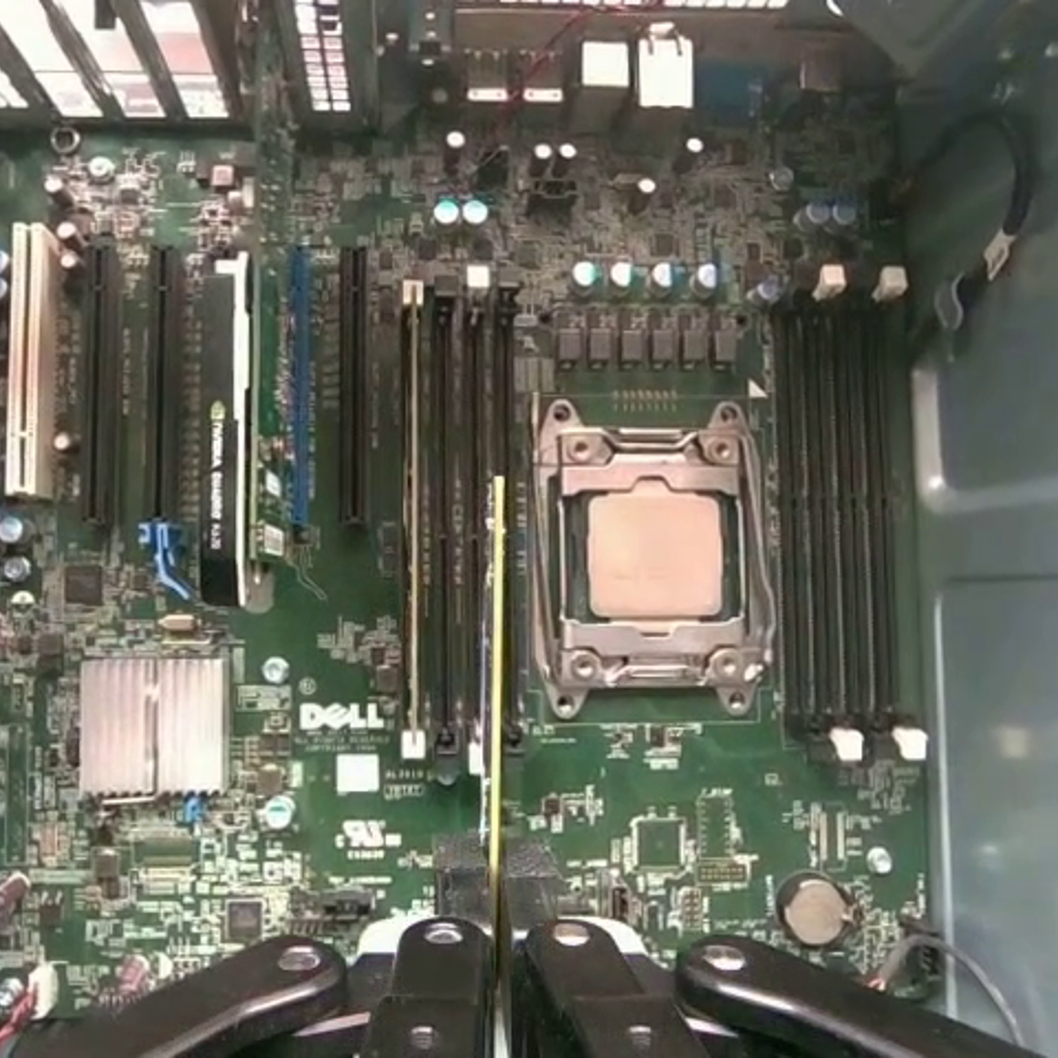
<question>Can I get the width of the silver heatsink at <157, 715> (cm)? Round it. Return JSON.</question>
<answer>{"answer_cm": 5}</answer>
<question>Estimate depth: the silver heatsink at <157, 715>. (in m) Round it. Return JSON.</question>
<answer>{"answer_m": 0.27}</answer>
